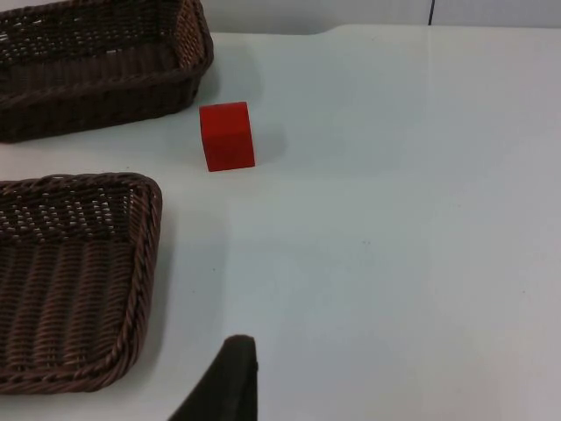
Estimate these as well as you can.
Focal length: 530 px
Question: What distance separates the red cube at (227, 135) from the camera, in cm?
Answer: 52.3 centimeters.

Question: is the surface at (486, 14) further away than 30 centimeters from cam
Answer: yes

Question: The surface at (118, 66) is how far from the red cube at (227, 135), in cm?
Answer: Around 23.3 centimeters.

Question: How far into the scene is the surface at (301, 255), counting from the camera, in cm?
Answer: About 48.1 centimeters.

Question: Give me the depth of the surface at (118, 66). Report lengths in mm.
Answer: Approximately 667 millimeters.

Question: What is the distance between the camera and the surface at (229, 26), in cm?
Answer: 75.3 centimeters from the camera.

